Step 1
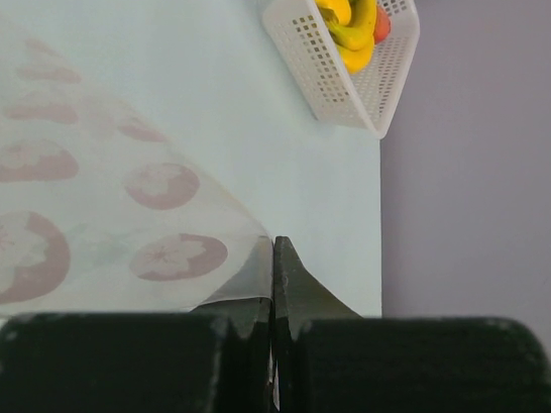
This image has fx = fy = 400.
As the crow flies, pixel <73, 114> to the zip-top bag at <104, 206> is 8.4 cm.
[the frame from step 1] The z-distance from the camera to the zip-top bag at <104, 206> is 35.8 cm.
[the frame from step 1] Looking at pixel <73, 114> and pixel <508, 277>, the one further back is pixel <508, 277>.
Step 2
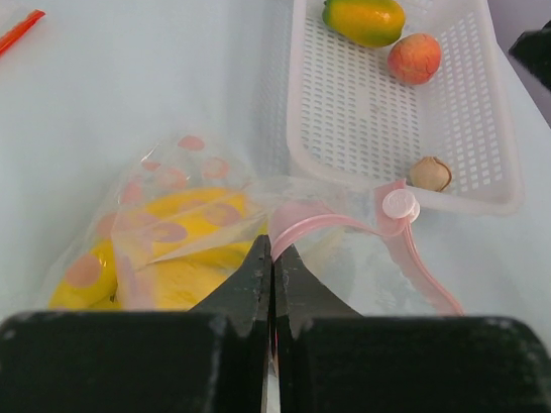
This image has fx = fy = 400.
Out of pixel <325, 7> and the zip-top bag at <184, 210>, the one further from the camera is pixel <325, 7>.
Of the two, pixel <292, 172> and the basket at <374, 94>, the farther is the basket at <374, 94>.
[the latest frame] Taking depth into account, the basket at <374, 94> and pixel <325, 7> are 13.0 cm apart.
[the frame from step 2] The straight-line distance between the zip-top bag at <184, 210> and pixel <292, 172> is 13.8 cm.
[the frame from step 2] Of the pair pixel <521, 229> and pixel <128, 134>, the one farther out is pixel <521, 229>.
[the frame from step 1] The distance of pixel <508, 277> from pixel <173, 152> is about 62.7 cm.
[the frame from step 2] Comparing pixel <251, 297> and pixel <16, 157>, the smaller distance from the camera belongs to pixel <251, 297>.
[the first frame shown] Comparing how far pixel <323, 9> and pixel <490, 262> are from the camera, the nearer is pixel <323, 9>.
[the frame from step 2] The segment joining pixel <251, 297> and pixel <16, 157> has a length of 35.3 cm.
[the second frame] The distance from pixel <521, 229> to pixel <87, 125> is 54.2 cm.
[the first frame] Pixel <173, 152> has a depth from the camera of 41.3 cm.
